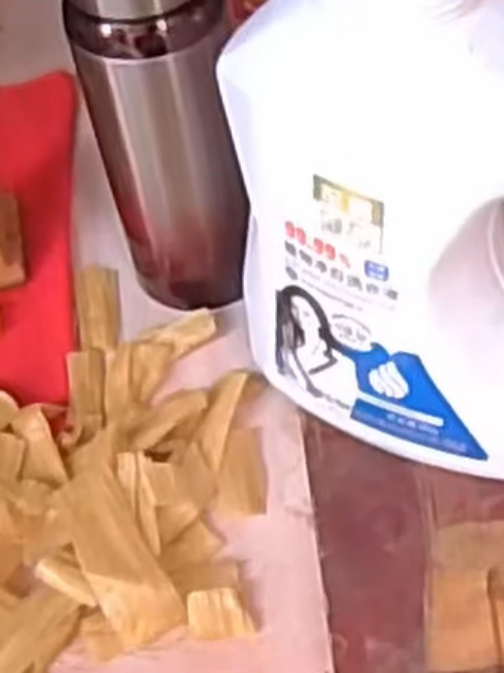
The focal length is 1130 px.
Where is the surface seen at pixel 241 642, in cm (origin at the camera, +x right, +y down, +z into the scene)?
(-0.4, 13.3, 50.0)

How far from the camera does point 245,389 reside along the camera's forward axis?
572 millimetres

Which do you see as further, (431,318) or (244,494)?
(244,494)

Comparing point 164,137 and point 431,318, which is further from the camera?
point 164,137

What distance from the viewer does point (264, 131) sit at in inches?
16.18

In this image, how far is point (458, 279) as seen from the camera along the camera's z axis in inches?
17.75

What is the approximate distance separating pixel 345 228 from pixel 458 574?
0.428 ft

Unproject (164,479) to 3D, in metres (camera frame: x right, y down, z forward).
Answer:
(-0.040, 0.066, 0.527)

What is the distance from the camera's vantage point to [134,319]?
623mm

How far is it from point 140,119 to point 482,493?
233mm

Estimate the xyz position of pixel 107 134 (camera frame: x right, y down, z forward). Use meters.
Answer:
(-0.068, -0.095, 0.535)

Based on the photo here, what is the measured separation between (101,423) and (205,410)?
0.052 metres

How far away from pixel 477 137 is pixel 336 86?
51 millimetres

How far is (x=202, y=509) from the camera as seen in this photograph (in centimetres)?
53.5

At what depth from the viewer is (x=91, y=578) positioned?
0.503m

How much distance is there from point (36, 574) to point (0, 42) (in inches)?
16.63

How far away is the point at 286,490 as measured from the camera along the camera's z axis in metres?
0.543

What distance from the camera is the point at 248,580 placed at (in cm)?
51.9

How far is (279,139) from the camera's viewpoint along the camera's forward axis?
0.407 m

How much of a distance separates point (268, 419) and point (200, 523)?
0.222 ft
